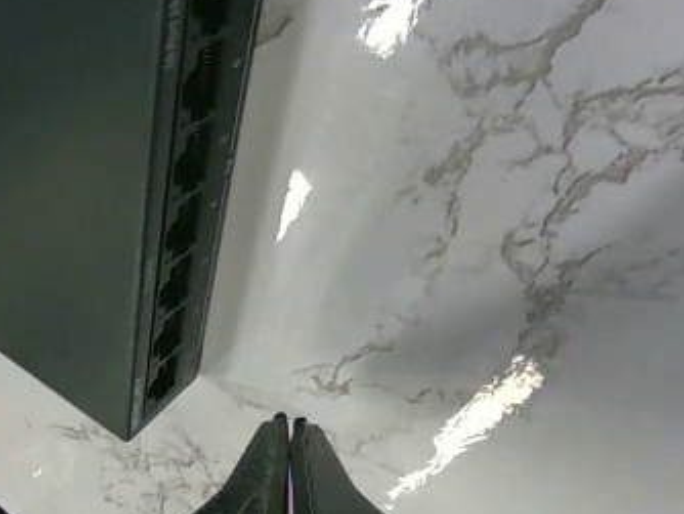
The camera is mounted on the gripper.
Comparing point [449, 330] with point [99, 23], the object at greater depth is point [449, 330].
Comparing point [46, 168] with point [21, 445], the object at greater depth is point [21, 445].
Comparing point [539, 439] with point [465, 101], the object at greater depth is point [539, 439].
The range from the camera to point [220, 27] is 11.9 cm.
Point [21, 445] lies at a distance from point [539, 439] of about 19.1 cm.
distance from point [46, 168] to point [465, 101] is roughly 7.0 cm
